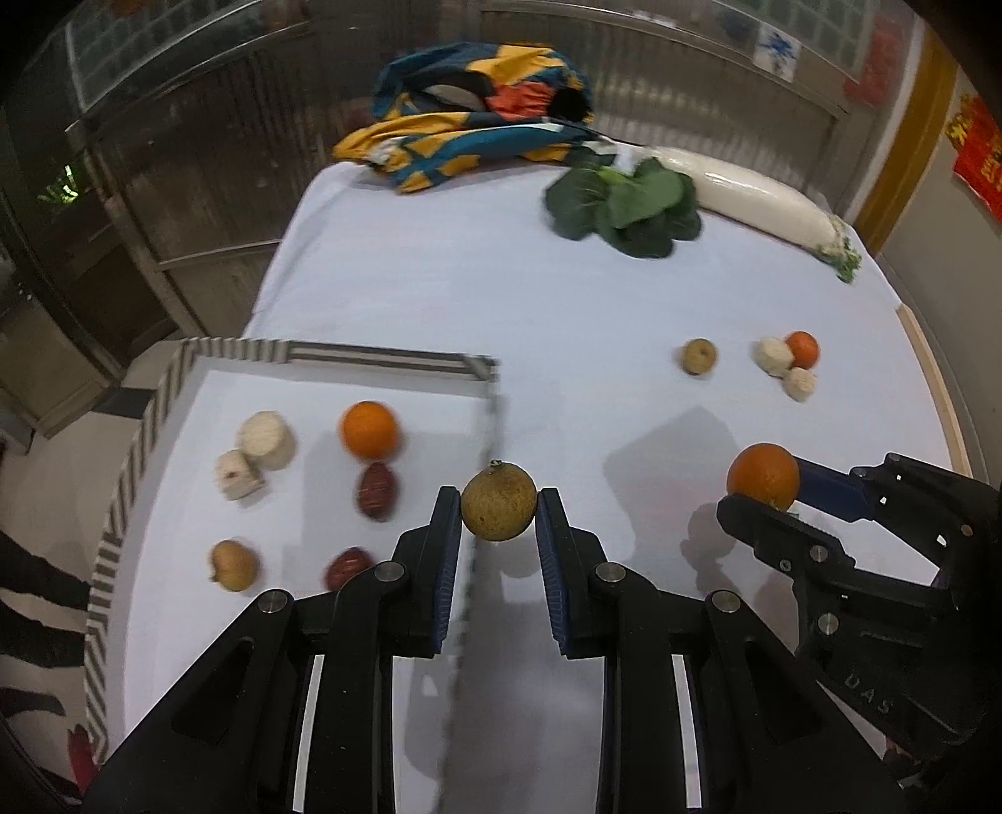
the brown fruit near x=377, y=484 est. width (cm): 2.0
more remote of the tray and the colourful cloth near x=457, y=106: colourful cloth
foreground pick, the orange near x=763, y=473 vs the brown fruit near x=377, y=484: orange
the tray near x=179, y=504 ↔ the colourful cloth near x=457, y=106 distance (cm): 52.3
